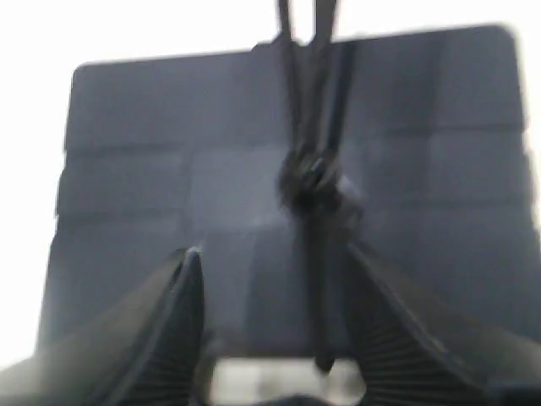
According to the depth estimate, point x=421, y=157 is twenty centimetres from the camera.
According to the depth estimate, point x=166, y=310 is nine centimetres from the camera.
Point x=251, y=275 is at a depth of twenty centimetres.
